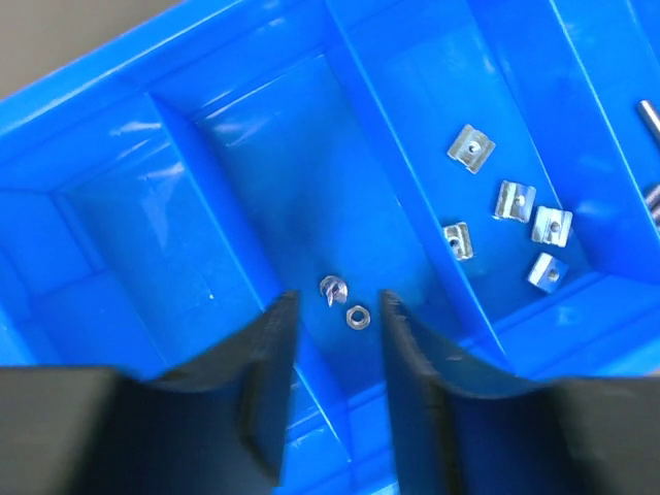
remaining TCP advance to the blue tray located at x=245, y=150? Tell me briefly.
Something like 0.100 m.

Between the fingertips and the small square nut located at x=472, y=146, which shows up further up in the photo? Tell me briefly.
The small square nut located at x=472, y=146 is further up in the photo.

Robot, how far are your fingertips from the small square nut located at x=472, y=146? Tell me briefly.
About 0.125 m.

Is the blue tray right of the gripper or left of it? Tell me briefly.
Should be left.

